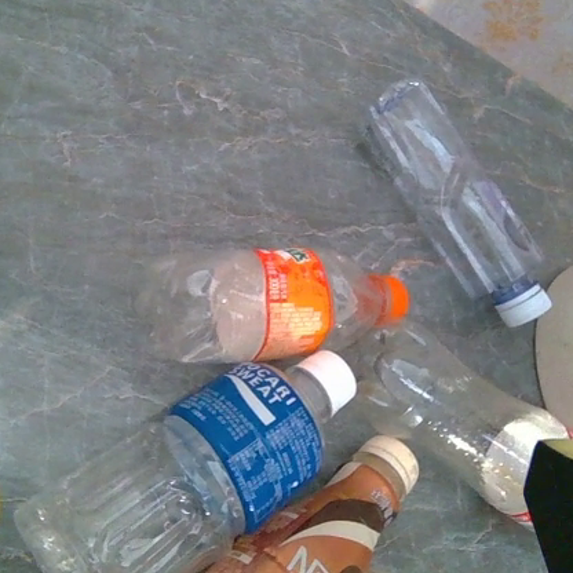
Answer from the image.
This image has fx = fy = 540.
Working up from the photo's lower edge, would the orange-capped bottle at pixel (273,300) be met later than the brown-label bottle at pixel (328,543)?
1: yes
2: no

1

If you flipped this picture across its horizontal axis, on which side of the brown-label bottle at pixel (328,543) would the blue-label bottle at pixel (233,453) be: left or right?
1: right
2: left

2

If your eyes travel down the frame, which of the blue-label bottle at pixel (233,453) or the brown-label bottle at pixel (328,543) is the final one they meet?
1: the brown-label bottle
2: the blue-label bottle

1

